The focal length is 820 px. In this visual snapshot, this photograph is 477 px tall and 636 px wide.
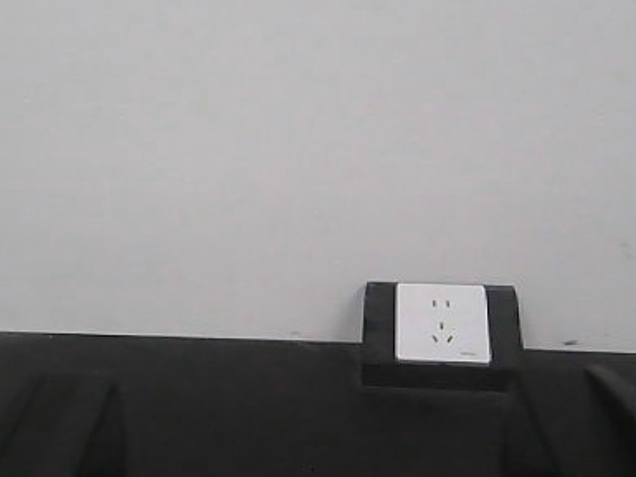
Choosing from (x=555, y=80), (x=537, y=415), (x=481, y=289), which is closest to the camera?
(x=537, y=415)

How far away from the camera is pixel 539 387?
0.111 metres

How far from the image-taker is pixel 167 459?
26.03 inches

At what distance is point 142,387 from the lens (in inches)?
30.35

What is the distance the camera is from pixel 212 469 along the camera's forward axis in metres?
0.646

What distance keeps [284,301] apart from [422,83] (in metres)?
0.264

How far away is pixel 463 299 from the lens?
0.794 m

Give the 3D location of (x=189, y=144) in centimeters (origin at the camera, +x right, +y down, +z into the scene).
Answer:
(-12.7, -9.4, 80.3)

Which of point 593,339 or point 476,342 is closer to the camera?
point 476,342

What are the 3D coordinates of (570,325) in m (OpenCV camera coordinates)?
(0.254, 0.088, 0.827)

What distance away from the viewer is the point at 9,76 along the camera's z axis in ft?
2.617

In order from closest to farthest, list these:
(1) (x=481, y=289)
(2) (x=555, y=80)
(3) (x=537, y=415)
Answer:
(3) (x=537, y=415)
(2) (x=555, y=80)
(1) (x=481, y=289)

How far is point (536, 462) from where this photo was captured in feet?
0.319

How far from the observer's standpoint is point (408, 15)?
74.3 centimetres

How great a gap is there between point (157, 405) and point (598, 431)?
67.9 cm

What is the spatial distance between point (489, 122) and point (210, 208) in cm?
28.8

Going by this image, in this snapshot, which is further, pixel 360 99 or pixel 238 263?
pixel 238 263

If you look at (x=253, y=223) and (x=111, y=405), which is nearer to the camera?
(x=111, y=405)

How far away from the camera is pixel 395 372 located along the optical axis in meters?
0.759

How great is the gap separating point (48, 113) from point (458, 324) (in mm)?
451

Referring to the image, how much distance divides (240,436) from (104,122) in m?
0.336

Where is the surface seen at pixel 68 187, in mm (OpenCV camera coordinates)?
(-254, -52, 830)

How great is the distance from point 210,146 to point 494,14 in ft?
0.973
